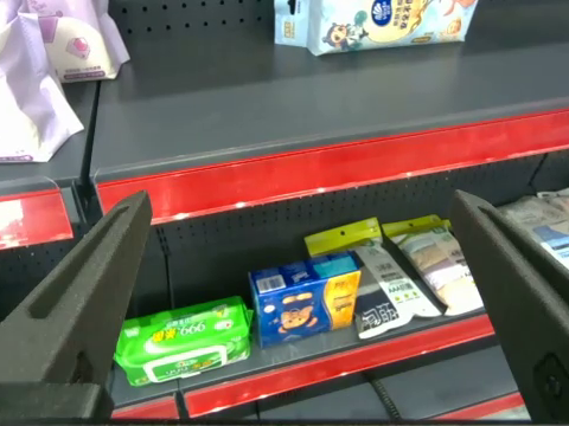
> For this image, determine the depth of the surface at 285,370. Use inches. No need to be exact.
~24 inches
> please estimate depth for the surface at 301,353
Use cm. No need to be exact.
~62 centimeters
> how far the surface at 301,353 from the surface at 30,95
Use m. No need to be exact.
~0.51 meters
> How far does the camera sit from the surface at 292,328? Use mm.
~611 millimeters
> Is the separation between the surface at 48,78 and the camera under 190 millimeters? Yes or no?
No
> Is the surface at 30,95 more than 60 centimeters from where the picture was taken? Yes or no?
No
